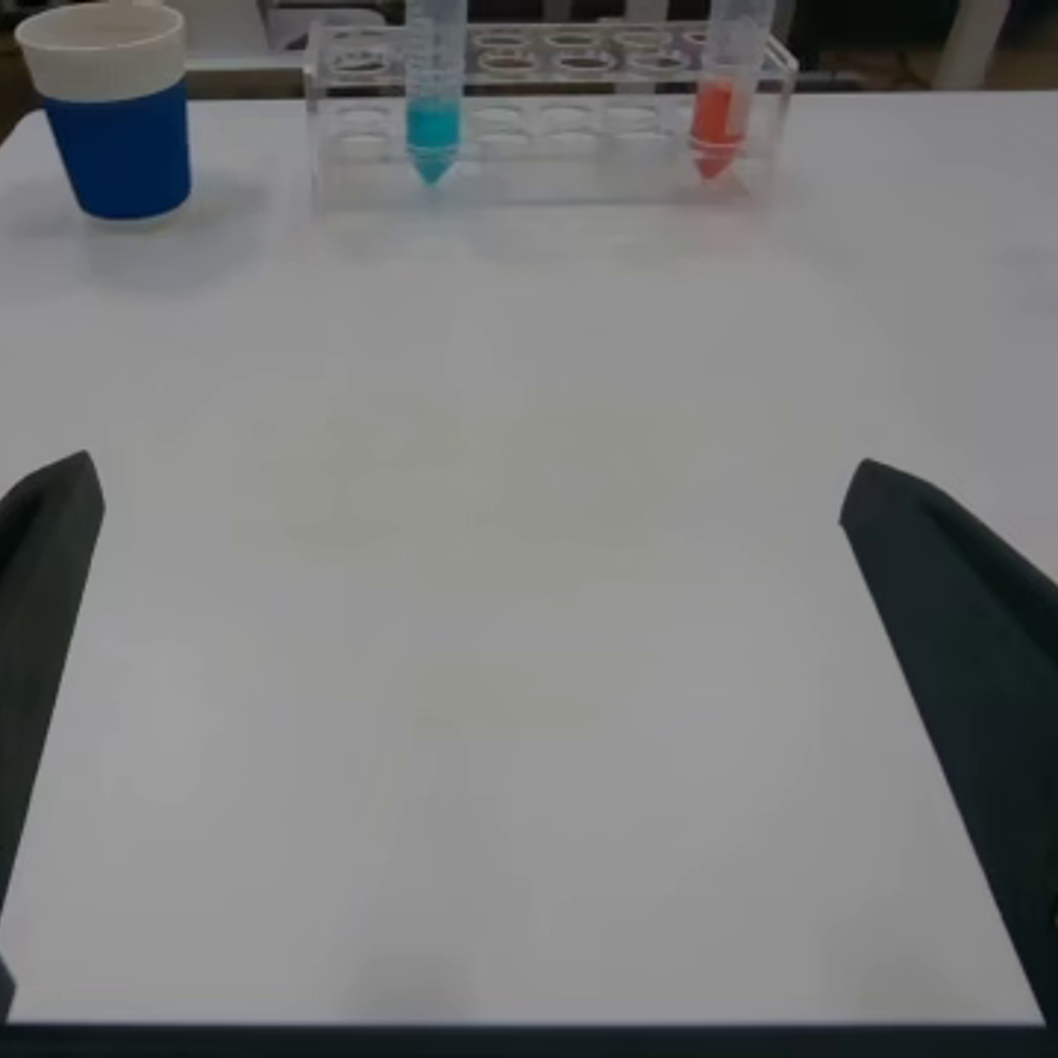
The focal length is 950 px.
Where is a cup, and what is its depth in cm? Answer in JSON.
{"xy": [116, 145], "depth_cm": 44.5}
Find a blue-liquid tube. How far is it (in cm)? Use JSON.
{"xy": [436, 42], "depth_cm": 44.6}
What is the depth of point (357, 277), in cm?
44.6
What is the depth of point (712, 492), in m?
0.334
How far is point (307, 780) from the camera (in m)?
0.253
